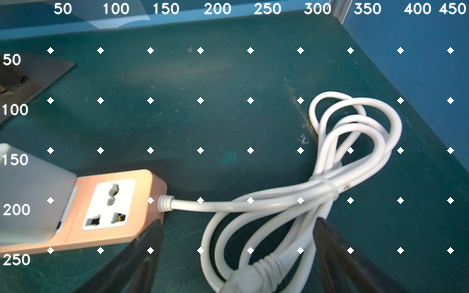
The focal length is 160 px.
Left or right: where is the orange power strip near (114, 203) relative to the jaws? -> Left.
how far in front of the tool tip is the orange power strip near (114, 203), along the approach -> Approximately 3.8cm.
